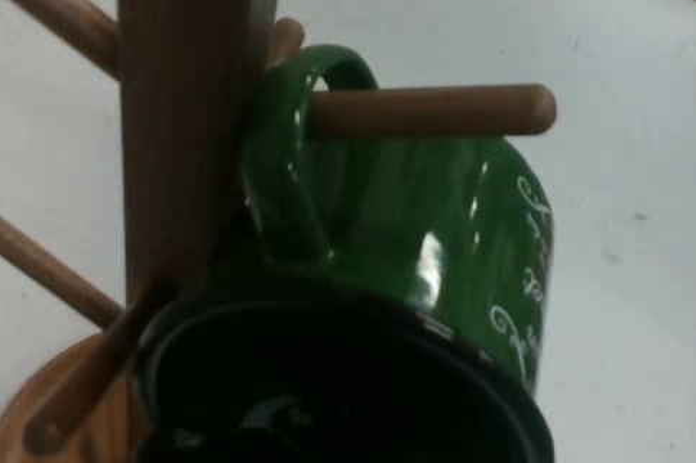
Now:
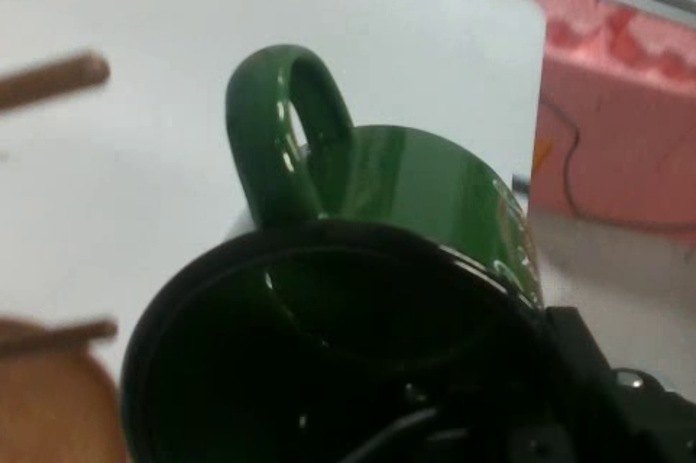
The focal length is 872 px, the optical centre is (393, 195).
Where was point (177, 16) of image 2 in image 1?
[391, 16]
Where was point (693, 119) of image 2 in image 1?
out of view
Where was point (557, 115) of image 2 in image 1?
out of view
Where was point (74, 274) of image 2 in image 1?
hidden
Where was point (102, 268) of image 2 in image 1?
hidden
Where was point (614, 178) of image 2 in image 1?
out of view
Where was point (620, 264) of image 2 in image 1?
out of view
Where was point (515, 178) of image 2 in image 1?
out of view
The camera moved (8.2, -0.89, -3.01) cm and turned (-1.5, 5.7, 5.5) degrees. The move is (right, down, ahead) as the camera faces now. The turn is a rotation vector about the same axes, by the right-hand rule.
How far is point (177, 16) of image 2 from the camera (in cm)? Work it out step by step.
Match in image 1: (391, 16)
Lens distortion: small
Without the rotation = (391, 16) rotated by (1.5, -5.7, -5.5) degrees = (285, -4)
Disparity in x = 285 − 177 = 108 px
Pixels from centre = 285 − 393 = -108 px
Depth = (focal length × move right − pixels from centre × move ahead) ÷ disparity = (872 × 8.2 − (-108) × (-3.01)) ÷ 108 = (7150.4 − 325.08) ÷ 108 = 6825.32 ÷ 108 = 63.2 cm
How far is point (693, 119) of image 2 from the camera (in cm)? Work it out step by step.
Match in image 1: out of view, so can't triangulate
Depth ≈ 123.3 cm
